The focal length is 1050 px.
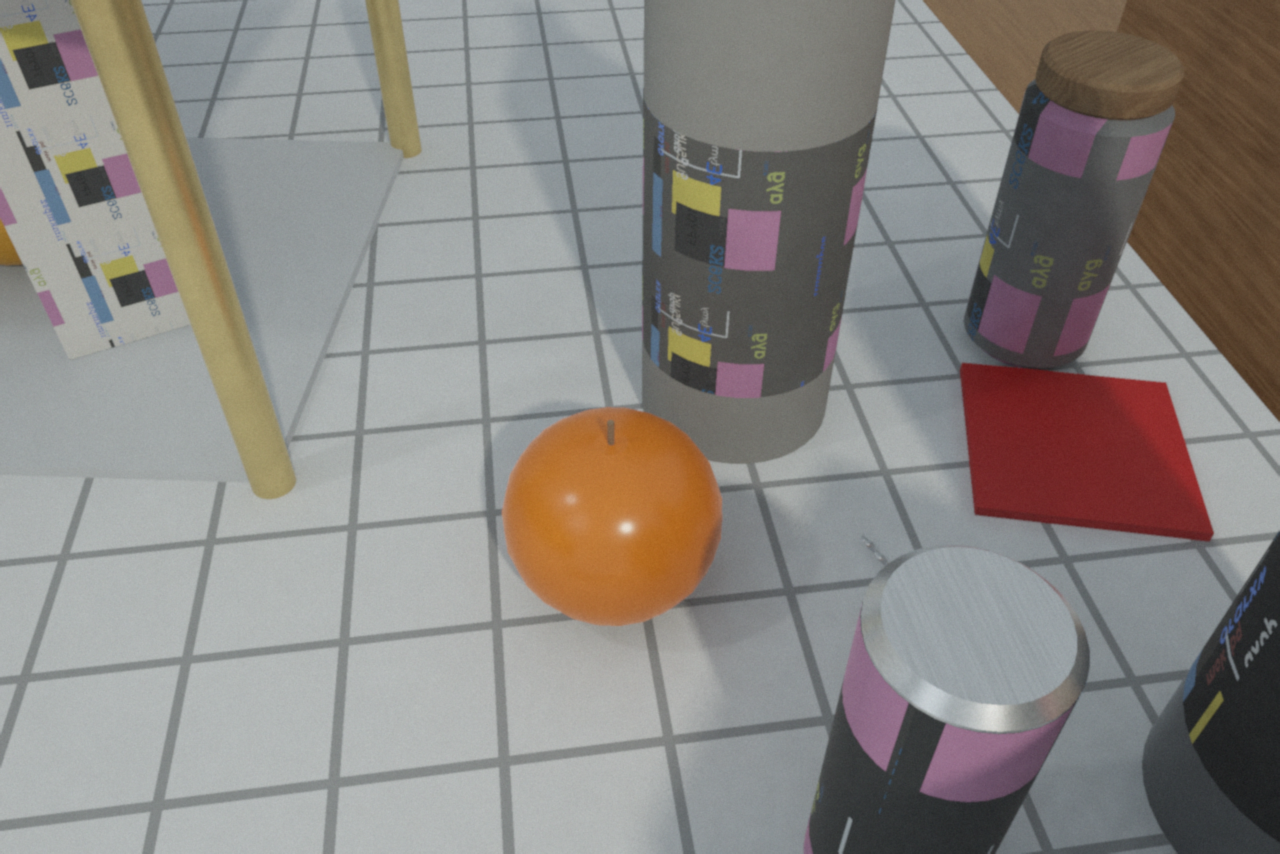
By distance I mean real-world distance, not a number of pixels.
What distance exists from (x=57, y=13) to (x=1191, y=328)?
1.786ft

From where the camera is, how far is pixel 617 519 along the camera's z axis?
35.7 cm

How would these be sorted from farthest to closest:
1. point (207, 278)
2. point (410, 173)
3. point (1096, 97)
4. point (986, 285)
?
point (410, 173), point (986, 285), point (1096, 97), point (207, 278)

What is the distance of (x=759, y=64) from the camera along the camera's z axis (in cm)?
34.2

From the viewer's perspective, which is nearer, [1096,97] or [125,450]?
[1096,97]

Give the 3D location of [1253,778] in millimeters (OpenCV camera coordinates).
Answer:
(177, 101, 303)

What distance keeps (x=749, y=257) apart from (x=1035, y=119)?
0.15 m

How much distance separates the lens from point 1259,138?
3.076 ft

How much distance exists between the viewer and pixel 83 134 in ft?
1.48

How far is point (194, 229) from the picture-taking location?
1.190 ft

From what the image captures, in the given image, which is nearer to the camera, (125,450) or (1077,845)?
(1077,845)

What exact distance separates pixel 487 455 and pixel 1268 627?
308 millimetres

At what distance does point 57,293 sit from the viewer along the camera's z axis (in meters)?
0.49

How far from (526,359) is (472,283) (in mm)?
72

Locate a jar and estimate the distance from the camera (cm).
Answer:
[1070, 194], 44.6 cm

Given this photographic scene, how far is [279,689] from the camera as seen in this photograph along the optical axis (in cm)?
38.6

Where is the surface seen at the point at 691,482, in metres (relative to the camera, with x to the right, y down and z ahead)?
(0.018, 0.020, 0.372)

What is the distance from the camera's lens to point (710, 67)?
0.35 m
